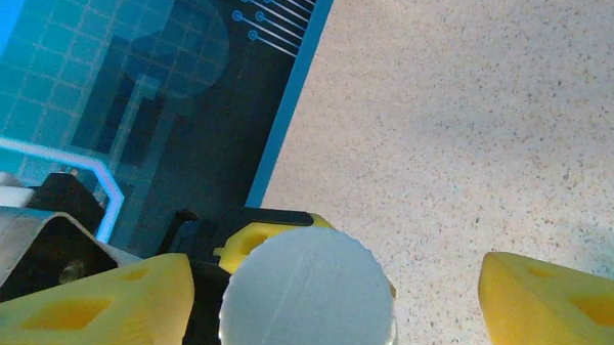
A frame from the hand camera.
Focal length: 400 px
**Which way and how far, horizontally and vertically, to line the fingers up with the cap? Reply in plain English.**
The horizontal and vertical correction to target the cap is 6 mm to the left and 5 mm down.

